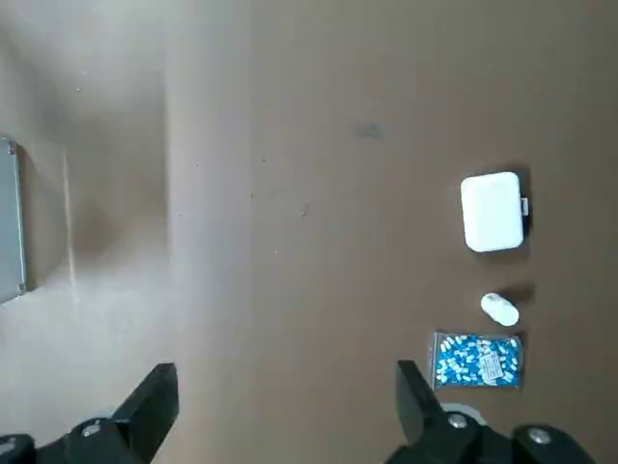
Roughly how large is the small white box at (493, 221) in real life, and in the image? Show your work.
Actual size ~ 10.6 cm
Edge pixels: (489, 174), (496, 249)
Apparent size = sqrt((496 - 489)**2 + (249 - 174)**2) = 75 px
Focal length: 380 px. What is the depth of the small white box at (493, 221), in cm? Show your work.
Distance from the camera = focal length * actual size / apparent size = 380 * 10.6 / 75 = 53.7 cm
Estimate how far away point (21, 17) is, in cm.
54.7
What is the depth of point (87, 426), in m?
0.096
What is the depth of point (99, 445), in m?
0.089
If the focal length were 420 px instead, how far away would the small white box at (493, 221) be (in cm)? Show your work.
Distance from the camera = focal length * actual size / apparent size = 420 * 10.6 / 75 = 59.4 cm
